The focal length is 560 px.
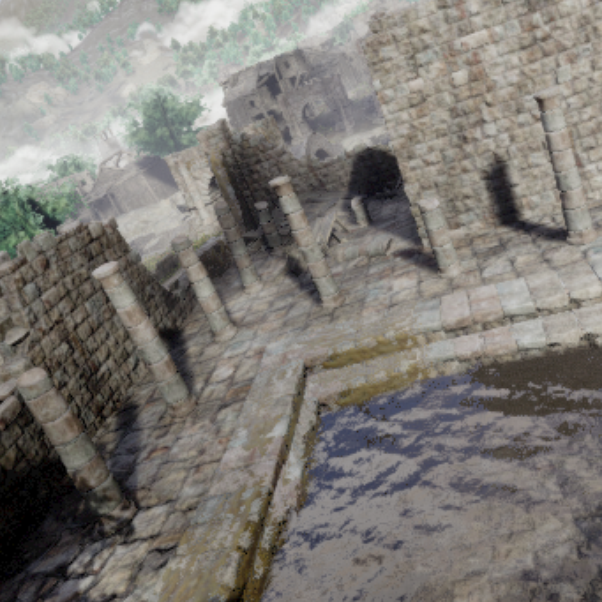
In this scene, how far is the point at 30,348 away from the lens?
1381 centimetres

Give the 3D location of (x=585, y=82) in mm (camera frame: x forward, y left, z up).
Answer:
(14865, -7971, 6150)

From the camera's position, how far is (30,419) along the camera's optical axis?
1329 centimetres

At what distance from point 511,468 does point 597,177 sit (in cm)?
1099

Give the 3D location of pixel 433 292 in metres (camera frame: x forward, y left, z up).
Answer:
(14.63, -3.52, 0.27)

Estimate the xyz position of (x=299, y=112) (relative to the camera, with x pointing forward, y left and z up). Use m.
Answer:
(65.30, 0.06, 22.38)

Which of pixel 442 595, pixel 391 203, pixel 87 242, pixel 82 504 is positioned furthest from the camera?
pixel 391 203

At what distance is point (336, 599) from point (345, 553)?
2.51ft

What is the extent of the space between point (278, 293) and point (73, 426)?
969 cm

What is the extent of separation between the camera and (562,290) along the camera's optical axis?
11642 mm

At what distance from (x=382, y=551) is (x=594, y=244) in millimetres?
9485

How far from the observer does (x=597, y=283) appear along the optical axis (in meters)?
11.3

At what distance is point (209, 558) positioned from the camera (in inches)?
356

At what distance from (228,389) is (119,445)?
282 centimetres

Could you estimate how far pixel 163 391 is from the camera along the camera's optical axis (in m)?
14.0

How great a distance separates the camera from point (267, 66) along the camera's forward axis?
74.0 m

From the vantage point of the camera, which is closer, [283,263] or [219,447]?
[219,447]

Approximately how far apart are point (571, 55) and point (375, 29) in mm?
5471

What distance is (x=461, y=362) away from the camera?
11800 mm

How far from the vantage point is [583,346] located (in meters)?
10.7

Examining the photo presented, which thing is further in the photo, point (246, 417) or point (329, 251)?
point (329, 251)

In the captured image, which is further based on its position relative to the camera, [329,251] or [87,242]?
[329,251]

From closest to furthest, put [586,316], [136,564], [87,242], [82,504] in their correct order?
[136,564] → [586,316] → [82,504] → [87,242]
